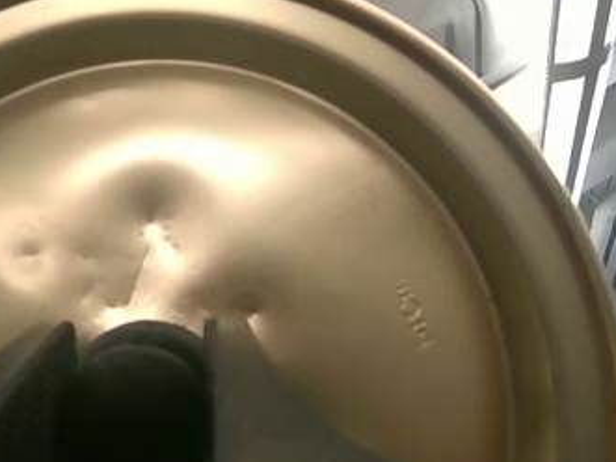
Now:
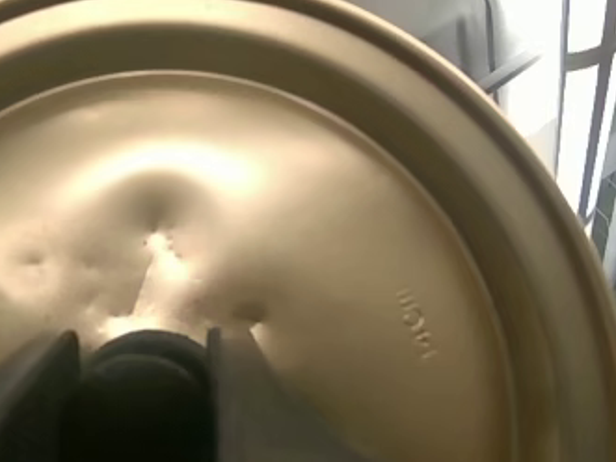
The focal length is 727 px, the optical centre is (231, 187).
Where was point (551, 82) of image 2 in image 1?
[537, 92]
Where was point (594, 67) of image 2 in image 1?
[580, 79]
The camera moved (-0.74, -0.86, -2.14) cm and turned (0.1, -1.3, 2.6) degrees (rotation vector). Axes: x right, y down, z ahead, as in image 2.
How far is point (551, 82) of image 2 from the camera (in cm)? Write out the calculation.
Same point in image 1: (537, 92)
Lens distortion: small
Corrected for the turn = (537, 92) rotated by (-0.1, 1.3, -2.6) degrees = (552, 78)
Disparity in y = 78 − 82 = -4 px, too small to triangulate
Depth ≈ 210.1 cm
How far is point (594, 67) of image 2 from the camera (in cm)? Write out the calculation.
Same point in image 1: (580, 79)
Lens distortion: small
Corrected for the turn = (580, 79) rotated by (-0.1, 1.3, -2.6) degrees = (595, 63)
Disparity in y = 63 − 67 = -4 px, too small to triangulate
Depth ≈ 198.7 cm
